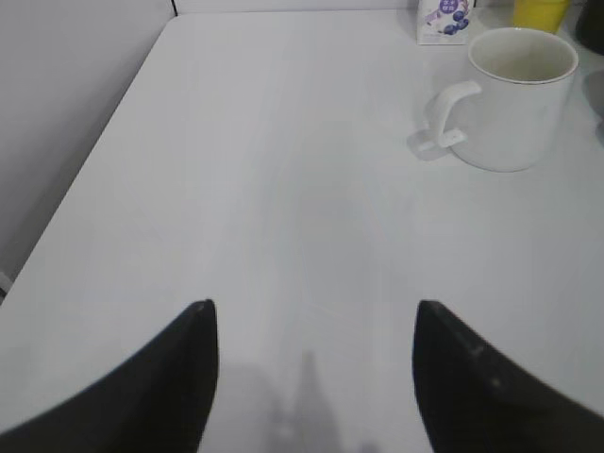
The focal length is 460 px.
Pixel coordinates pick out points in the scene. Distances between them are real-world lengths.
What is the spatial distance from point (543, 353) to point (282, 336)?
16.2 cm

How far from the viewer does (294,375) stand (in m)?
0.29

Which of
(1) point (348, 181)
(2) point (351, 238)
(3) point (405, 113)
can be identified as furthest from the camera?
(3) point (405, 113)

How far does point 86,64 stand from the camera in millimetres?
482

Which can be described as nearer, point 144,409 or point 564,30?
point 144,409

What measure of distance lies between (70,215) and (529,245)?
1.201 ft

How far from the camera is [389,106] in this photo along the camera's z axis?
46.9 centimetres

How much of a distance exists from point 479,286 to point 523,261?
0.04 meters

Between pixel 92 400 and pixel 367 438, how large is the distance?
22.2 cm

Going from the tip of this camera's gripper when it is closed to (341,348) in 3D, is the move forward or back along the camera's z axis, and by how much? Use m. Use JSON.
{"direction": "forward", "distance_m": 0.178}

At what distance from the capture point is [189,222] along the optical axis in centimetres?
38.0

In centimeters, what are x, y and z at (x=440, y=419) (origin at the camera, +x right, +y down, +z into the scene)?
(2.9, 4.4, 9.9)

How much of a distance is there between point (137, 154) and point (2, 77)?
121 mm

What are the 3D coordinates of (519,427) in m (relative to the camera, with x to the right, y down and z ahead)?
(0.031, 0.031, 0.066)

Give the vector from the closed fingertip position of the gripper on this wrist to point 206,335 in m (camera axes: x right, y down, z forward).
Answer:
(-0.024, -0.003, -0.012)

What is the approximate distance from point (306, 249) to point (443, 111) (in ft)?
0.51

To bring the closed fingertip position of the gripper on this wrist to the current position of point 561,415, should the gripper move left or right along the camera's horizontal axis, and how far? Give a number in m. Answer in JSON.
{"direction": "right", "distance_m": 0.036}

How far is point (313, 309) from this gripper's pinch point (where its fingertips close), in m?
0.20

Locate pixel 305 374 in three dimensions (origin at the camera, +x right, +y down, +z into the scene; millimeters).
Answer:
(2, 102, 289)

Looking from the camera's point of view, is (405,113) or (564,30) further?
(564,30)

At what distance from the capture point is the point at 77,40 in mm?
465

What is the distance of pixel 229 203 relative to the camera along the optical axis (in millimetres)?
391

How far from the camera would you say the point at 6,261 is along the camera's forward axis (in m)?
0.42

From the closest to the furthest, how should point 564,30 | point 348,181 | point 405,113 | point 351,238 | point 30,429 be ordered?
point 30,429, point 351,238, point 348,181, point 405,113, point 564,30

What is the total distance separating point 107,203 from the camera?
0.40 metres

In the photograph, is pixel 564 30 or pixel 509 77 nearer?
pixel 509 77

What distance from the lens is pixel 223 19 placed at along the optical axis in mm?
618
